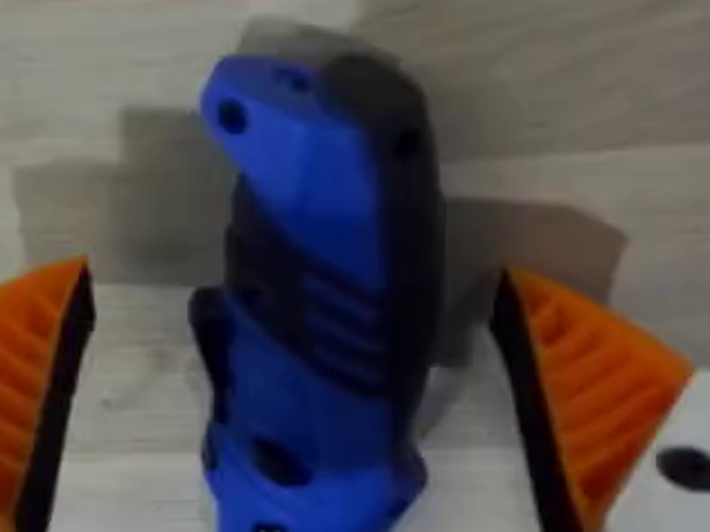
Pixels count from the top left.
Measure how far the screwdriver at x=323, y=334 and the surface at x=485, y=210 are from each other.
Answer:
0.057 m
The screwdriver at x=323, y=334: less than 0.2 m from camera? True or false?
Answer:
True
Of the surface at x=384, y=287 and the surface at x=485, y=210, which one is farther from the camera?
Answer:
The surface at x=485, y=210
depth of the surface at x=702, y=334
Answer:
0.215 m
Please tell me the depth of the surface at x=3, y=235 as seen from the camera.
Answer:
0.206 m
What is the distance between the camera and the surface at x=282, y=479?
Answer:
0.186 m
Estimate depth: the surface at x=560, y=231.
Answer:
0.200 m
